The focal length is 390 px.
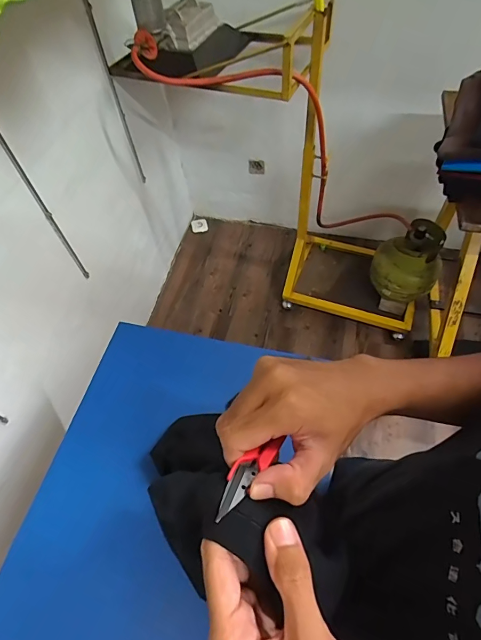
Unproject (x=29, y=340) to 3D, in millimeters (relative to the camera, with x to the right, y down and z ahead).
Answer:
(-572, 56, 1054)

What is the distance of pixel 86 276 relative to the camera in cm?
130.5

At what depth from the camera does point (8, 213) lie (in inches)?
37.36

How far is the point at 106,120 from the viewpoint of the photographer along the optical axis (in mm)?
1287

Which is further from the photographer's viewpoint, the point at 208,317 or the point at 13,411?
the point at 208,317

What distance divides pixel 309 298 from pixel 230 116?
2.770ft

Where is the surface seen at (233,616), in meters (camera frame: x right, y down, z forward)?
(-0.003, 0.151, 0.198)

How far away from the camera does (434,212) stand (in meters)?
1.745

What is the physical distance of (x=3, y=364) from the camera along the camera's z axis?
978 mm

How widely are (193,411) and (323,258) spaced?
1.381 meters

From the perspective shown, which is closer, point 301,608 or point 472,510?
point 301,608

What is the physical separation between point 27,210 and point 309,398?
103.0 centimetres

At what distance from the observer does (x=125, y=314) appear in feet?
5.088

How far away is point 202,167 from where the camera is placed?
6.303 feet

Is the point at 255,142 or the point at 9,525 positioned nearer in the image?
the point at 9,525

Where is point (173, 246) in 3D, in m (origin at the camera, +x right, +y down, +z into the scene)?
(-0.344, -0.377, 1.997)

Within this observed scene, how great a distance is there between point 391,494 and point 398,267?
1237 millimetres

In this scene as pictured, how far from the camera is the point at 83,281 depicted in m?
1.290

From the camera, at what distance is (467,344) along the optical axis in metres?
1.692

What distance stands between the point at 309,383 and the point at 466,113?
2.925ft

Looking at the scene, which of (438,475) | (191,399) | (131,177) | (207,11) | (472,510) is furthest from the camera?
(131,177)

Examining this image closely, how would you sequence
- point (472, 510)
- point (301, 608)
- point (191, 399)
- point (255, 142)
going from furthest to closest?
point (255, 142)
point (191, 399)
point (472, 510)
point (301, 608)

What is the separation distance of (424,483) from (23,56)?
119.7cm
